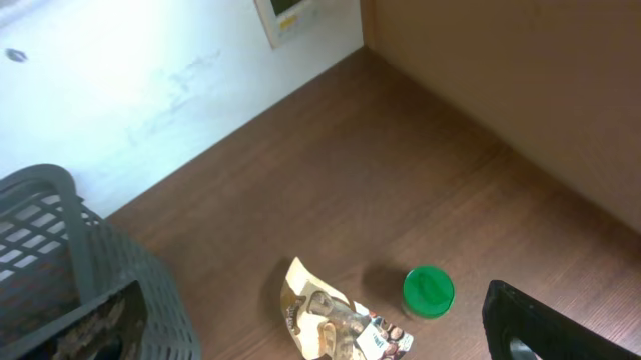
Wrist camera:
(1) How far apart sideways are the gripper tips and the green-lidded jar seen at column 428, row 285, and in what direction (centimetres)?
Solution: right by 14.4 cm
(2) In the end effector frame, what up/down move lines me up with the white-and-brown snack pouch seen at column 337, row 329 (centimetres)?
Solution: down by 31.4 cm
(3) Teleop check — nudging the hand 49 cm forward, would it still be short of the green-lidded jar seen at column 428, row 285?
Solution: no
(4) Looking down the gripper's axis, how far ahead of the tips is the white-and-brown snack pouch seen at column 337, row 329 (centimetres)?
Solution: 25.8 cm
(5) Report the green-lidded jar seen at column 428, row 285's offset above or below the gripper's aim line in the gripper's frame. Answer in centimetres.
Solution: down by 23.5 cm
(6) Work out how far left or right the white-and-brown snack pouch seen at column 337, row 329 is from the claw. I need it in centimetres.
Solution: right by 2.6 cm
